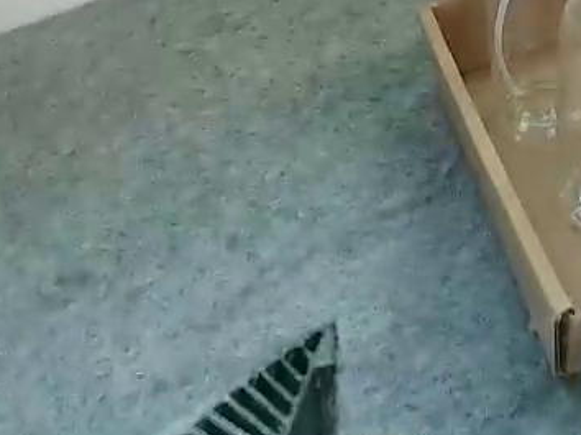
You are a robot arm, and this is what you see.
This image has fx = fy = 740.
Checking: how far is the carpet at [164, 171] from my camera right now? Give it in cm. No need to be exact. 34 cm
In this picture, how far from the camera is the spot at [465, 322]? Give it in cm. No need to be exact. 25 cm
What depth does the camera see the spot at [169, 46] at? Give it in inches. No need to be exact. 16 in
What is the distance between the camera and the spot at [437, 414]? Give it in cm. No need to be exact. 24 cm
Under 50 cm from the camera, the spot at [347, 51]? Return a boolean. true
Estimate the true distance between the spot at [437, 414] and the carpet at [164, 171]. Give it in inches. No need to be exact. 7 in
